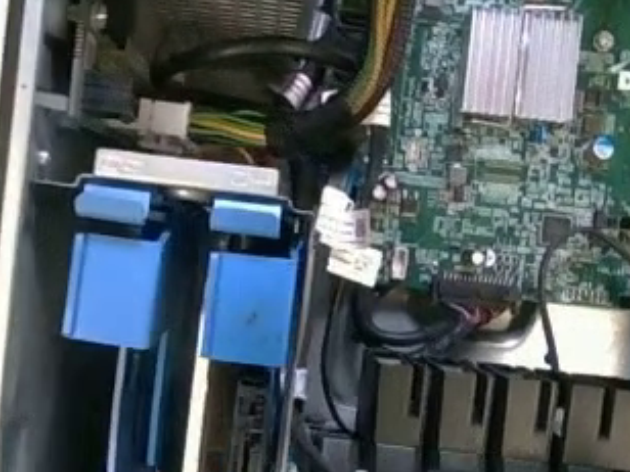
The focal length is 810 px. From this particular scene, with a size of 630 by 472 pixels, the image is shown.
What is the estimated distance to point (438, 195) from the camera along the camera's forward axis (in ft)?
1.109

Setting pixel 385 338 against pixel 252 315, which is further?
pixel 385 338

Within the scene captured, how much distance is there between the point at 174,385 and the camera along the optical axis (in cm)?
23.3

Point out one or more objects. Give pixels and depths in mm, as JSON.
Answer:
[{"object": "disk", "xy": [238, 450], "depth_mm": 203}, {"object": "blue drive cage", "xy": [125, 287], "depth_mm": 193}]

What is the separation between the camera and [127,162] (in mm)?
192

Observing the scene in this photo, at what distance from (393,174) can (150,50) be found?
0.401ft

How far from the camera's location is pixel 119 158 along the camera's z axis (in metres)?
0.192

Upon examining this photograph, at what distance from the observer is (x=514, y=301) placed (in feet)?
1.115

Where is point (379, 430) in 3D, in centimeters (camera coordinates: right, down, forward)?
(2.0, 6.3, 26.3)

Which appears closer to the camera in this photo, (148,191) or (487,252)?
(148,191)

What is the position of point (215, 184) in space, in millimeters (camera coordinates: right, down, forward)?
(-24, -12, 194)

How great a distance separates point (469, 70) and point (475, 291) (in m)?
0.089

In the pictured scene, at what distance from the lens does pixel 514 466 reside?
265 mm

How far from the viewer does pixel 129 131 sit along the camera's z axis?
239 millimetres

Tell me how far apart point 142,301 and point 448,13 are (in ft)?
0.668

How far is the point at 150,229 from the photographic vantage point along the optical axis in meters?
0.202

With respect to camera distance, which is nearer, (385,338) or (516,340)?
(385,338)

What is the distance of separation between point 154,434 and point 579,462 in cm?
13.7
